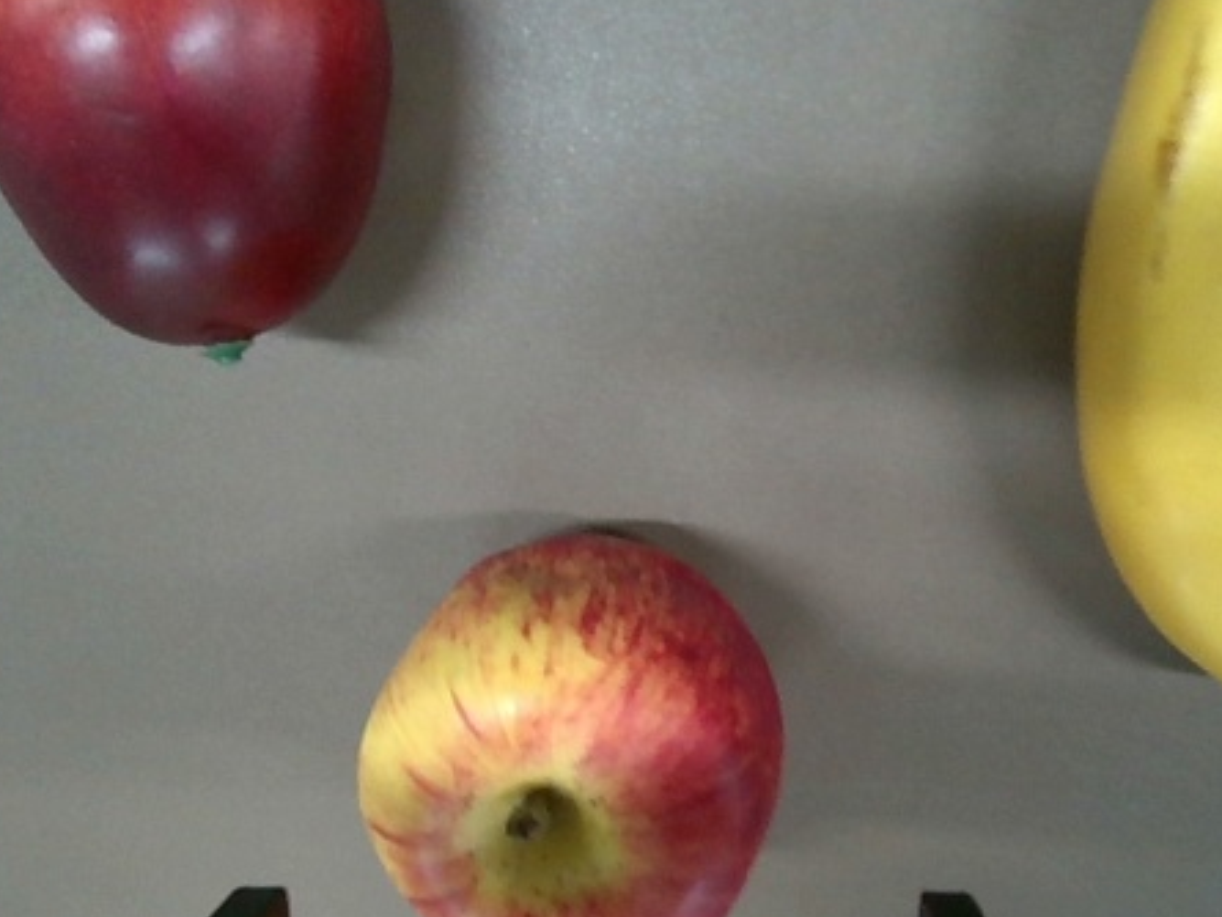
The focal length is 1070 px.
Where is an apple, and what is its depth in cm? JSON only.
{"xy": [572, 756], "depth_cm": 16.3}
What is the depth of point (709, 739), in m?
0.169
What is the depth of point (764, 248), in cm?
19.4
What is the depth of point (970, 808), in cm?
22.5
